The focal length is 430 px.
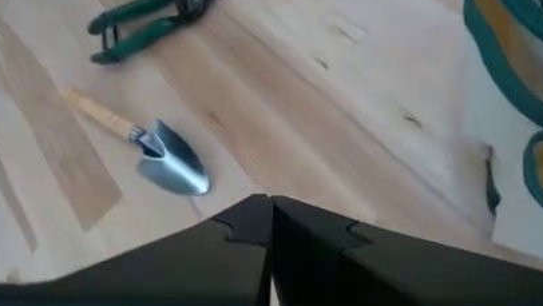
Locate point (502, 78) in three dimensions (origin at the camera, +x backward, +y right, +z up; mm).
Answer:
(-172, 86, 28)

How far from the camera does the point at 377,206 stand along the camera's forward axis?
276 mm

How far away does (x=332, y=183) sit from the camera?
0.289 meters

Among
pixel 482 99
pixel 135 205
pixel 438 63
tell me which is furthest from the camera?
pixel 135 205

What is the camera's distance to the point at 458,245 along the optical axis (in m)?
0.256

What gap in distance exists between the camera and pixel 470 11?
0.184 meters

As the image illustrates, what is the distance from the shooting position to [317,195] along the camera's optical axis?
290 millimetres

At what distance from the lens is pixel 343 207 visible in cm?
28.2

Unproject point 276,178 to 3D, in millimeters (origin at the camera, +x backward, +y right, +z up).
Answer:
(-303, 2, -17)

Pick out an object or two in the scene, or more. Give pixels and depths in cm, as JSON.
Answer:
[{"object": "shears", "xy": [169, 7], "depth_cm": 38.3}]

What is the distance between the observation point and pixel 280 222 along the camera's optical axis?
0.299 feet

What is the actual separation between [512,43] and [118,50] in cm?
30.5

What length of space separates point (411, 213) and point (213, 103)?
164 millimetres

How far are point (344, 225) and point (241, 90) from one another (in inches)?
10.38

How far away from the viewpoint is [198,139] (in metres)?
0.334

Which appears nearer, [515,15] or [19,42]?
[515,15]

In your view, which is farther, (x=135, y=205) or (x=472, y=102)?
(x=135, y=205)

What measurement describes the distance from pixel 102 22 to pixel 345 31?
0.226 metres
